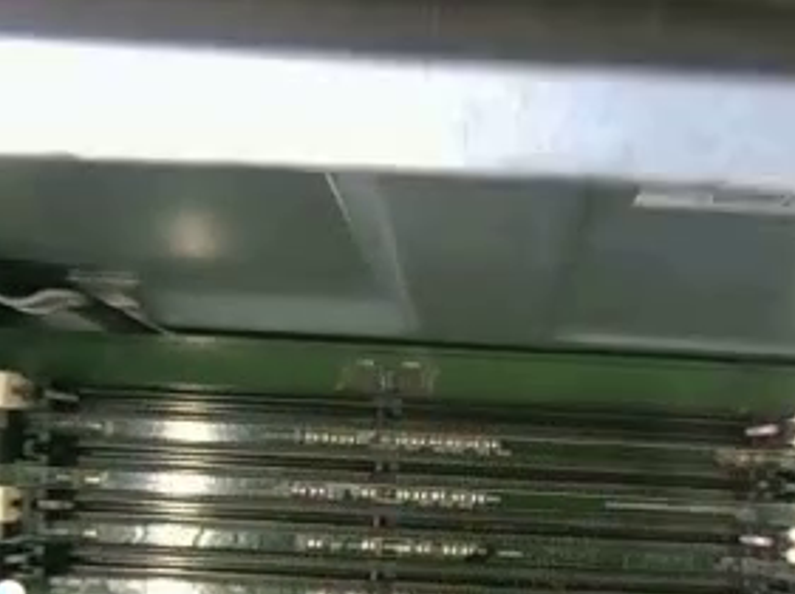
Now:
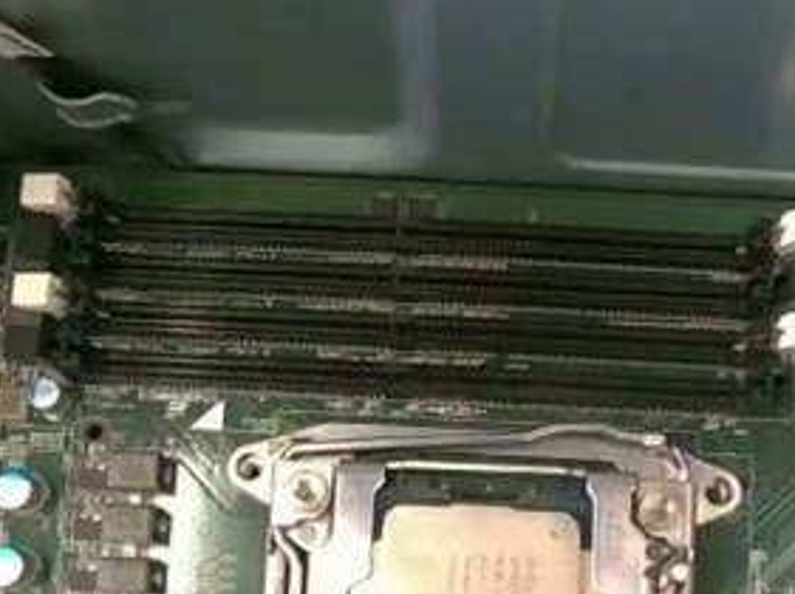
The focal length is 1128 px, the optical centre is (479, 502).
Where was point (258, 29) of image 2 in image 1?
[214, 265]
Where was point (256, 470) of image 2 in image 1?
out of view
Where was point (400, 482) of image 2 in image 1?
out of view
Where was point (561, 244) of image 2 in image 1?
[557, 423]
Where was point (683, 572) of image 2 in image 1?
out of view
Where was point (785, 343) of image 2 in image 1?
[794, 558]
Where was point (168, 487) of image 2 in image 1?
out of view
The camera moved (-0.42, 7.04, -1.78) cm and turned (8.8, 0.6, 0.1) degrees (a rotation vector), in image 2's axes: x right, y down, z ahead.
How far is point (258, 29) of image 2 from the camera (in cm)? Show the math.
Same point in image 1: (214, 265)
Lens distortion: small
Without the rotation = (214, 265) rotated by (-8.8, -0.6, -0.1) degrees = (207, 442)
Parallax in y = 442 - 29 = 413 px
Pixels from centre = 442 - 502 = -60 px
Depth = (focal length · move down - pixels from centre · move ahead) / parallax = (1128 · 7.04 - (-60) · (-1.78)) / 413 = (7941.12 - 106.8) / 413 = 7834.32 / 413 = 19.0 cm
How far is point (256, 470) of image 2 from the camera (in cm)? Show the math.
Same point in image 1: out of view, so can't triangulate
Depth by eye ≈ 22.6 cm
